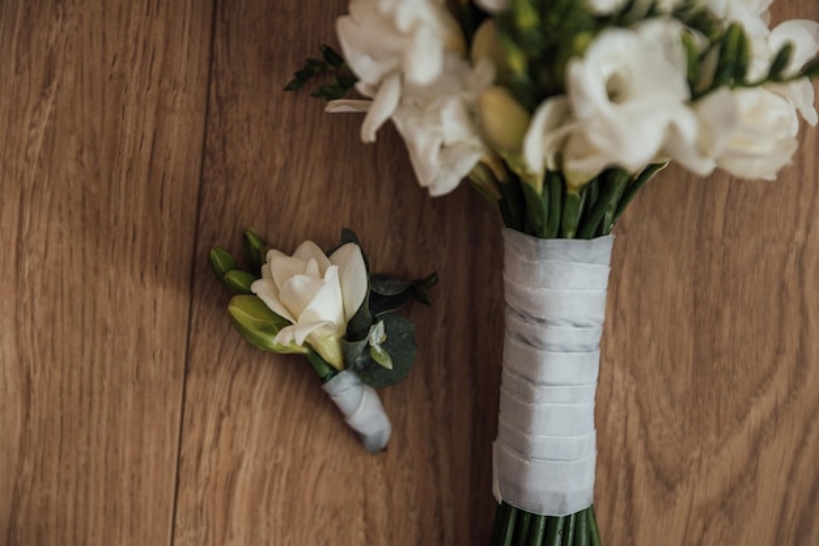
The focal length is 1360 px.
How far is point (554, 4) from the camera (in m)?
0.420
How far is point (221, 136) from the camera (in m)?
0.554
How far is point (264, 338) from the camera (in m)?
0.521
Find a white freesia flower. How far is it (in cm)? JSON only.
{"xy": [615, 104], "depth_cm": 42.6}
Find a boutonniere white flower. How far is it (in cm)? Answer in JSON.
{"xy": [314, 295], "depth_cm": 50.3}
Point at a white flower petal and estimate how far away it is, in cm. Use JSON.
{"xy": [351, 276], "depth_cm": 51.6}
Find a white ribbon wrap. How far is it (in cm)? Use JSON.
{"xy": [551, 371], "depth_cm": 49.2}
